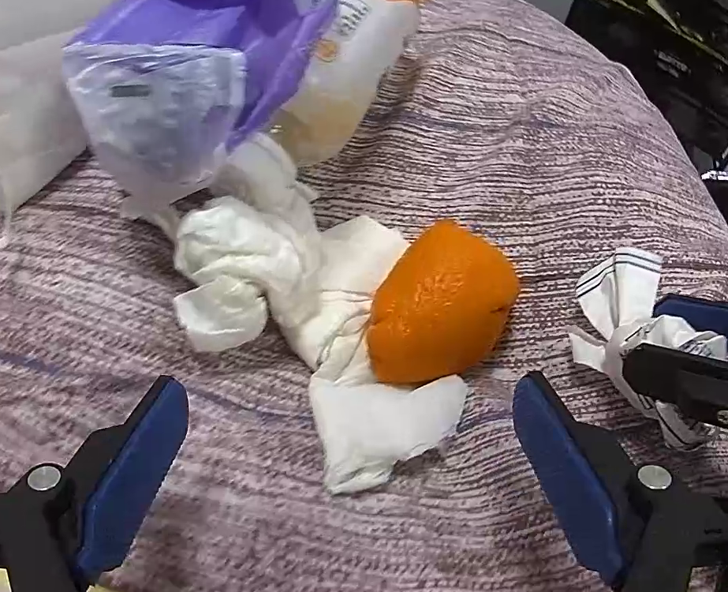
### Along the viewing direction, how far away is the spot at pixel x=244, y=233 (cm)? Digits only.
16.7

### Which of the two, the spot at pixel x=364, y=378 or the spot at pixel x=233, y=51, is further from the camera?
spot at pixel x=364, y=378

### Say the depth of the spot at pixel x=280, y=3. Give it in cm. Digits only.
15.5

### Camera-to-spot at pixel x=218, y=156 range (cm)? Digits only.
15.3

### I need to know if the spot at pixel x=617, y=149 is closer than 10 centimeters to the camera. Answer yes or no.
No

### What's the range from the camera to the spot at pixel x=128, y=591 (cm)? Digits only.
10.2

